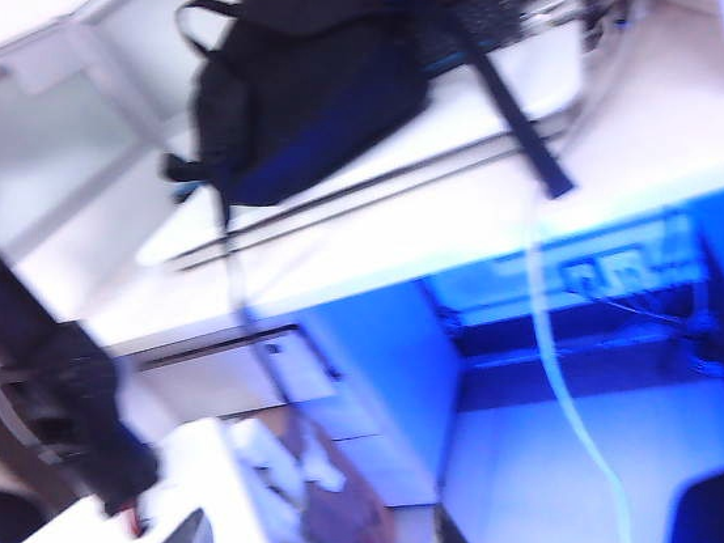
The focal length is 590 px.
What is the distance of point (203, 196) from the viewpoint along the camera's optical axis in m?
1.104

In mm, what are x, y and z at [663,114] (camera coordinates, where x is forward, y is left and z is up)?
(604, -307, 160)

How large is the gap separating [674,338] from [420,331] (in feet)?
1.888

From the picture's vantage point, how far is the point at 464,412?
1460 millimetres

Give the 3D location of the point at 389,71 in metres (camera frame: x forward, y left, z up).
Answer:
(0.763, -0.035, 0.255)

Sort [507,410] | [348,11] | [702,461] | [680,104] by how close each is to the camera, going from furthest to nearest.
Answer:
[507,410]
[702,461]
[348,11]
[680,104]

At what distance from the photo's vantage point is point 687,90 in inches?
24.19

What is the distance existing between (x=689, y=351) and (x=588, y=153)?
876mm

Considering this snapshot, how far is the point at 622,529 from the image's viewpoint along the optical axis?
3.405 ft

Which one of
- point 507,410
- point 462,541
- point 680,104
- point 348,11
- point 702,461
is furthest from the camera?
point 507,410

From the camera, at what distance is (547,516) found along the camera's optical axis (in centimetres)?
113.0

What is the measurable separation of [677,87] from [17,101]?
1.096 metres

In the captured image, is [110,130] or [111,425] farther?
[110,130]

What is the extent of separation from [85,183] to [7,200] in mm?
169

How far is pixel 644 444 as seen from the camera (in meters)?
1.174

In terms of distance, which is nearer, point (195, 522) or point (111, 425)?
point (195, 522)

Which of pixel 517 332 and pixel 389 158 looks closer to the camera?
pixel 389 158

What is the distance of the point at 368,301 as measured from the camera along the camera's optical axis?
1219mm

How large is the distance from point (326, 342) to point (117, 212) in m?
0.554

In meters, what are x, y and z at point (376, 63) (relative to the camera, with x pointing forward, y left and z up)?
(0.747, -0.018, 0.259)

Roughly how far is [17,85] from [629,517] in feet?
4.512

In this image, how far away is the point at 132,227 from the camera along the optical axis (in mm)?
1285

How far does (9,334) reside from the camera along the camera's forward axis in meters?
0.447
